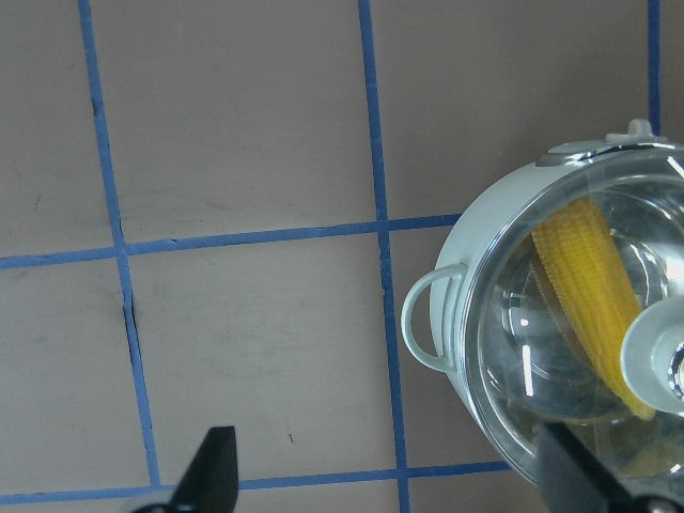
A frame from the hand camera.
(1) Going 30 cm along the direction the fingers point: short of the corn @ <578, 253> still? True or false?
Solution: false
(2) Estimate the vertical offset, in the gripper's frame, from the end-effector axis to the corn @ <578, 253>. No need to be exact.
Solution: 4 cm up
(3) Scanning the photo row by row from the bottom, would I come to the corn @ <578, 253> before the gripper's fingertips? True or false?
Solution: false
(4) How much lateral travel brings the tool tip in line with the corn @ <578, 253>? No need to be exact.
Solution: 15 cm right
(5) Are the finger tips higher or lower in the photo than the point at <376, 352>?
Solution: lower
